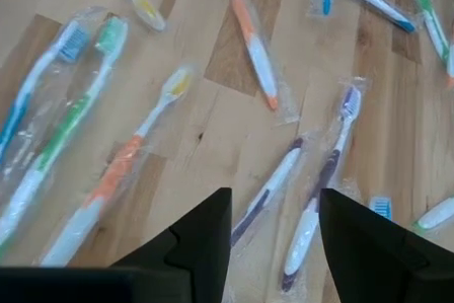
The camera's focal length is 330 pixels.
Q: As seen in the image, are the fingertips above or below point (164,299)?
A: above
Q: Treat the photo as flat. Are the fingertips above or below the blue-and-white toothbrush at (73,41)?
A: below
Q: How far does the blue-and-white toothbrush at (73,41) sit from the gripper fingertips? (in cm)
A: 20.7
